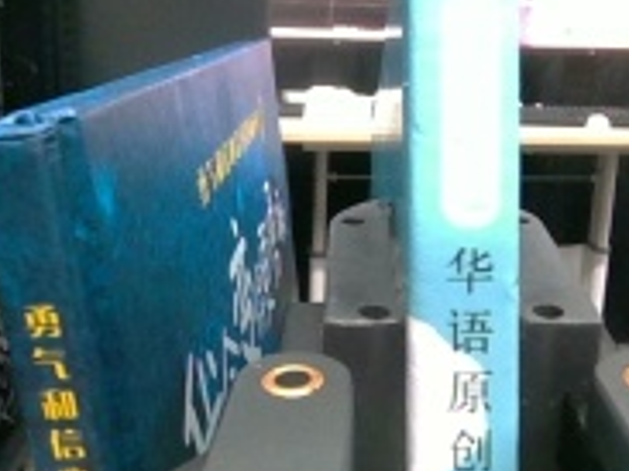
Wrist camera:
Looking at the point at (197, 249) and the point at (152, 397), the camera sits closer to the point at (152, 397).
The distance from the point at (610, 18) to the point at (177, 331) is 181.9 cm.
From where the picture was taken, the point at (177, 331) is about 11.6 cm away.
